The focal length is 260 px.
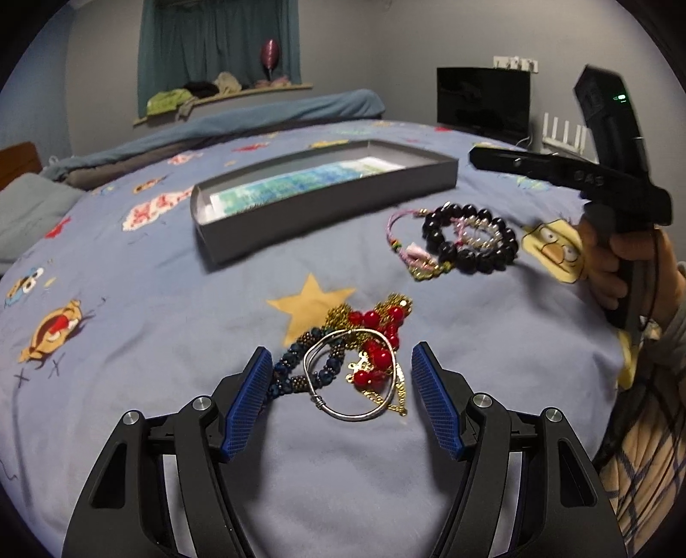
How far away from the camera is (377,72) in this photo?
1990 millimetres

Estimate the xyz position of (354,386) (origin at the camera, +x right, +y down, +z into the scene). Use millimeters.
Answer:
(5, 48, 117)

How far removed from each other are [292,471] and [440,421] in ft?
0.207

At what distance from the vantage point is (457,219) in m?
0.202

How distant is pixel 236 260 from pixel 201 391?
0.116m

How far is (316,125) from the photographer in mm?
1110

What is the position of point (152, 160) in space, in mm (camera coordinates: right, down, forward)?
(-817, -528, 821)

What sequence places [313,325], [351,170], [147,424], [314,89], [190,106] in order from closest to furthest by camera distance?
[147,424], [313,325], [351,170], [190,106], [314,89]

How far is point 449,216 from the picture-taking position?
0.671 feet

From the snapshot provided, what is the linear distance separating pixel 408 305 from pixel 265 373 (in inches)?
3.53

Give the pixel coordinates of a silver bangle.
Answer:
(343, 380)

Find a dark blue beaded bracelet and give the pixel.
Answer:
[293, 361]

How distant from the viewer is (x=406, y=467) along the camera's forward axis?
0.289ft

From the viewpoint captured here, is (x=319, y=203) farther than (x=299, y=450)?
Yes

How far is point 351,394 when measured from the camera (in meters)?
0.114

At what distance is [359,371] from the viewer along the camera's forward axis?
12.0 centimetres

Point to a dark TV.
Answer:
[482, 97]

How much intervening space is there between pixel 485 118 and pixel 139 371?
6.013 feet

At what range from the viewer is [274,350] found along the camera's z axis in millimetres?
130

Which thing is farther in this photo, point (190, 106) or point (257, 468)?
point (190, 106)
